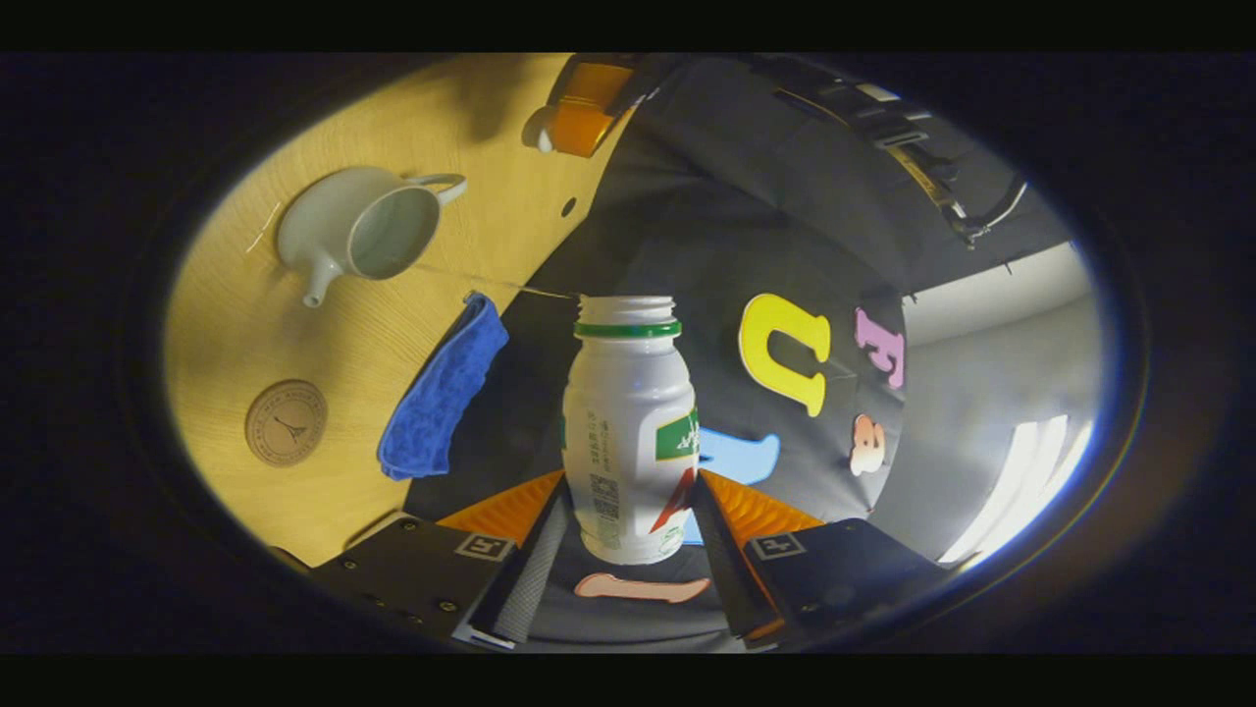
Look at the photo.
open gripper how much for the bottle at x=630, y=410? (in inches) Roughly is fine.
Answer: Somewhere near 2 in.
